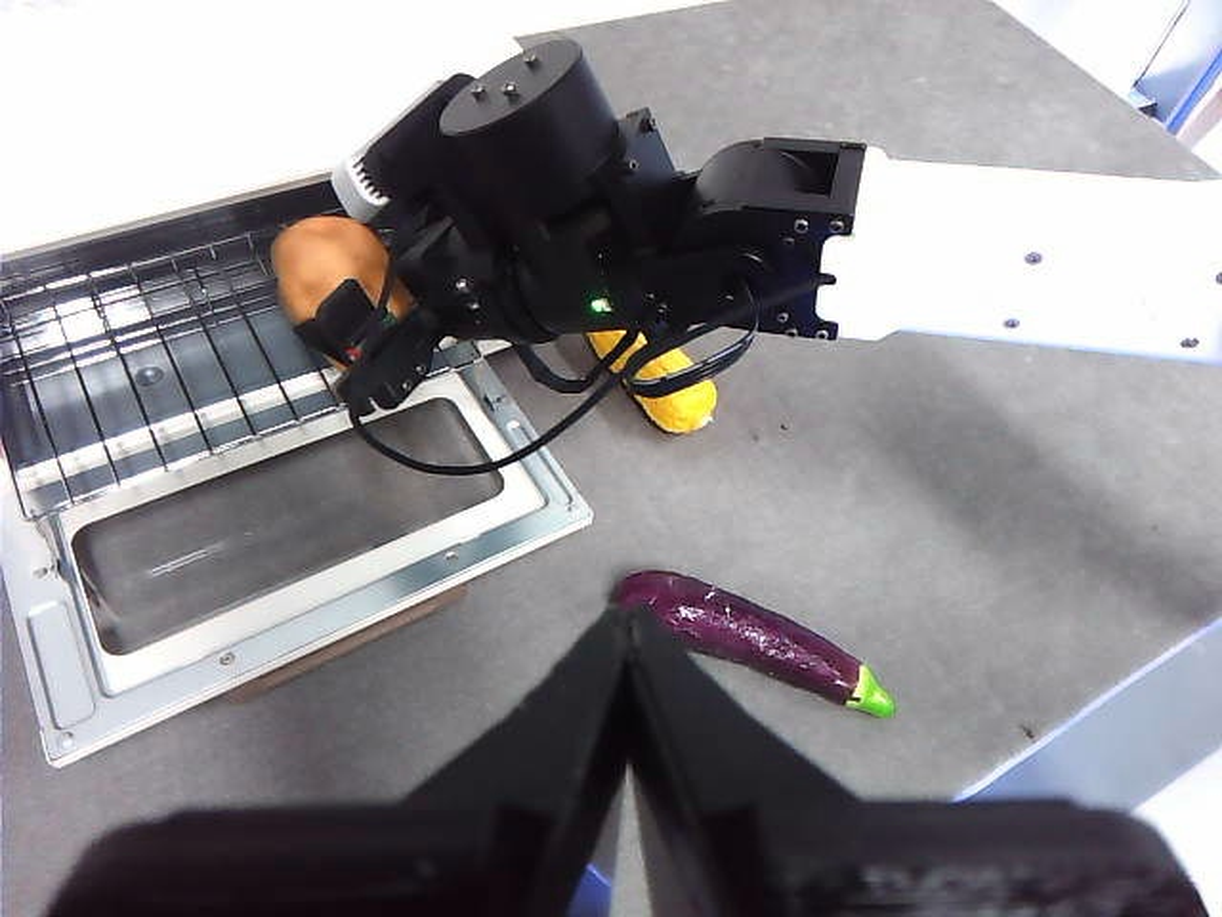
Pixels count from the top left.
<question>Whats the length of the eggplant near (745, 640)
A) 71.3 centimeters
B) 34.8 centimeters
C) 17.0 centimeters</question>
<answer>C)</answer>
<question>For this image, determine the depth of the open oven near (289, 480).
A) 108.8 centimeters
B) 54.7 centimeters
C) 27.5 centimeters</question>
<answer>B)</answer>
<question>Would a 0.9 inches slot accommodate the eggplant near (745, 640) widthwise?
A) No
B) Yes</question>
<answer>A)</answer>
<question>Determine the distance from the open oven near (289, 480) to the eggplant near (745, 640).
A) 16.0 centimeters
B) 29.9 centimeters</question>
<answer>B)</answer>
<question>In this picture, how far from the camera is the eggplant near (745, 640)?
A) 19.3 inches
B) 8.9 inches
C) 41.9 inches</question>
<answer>A)</answer>
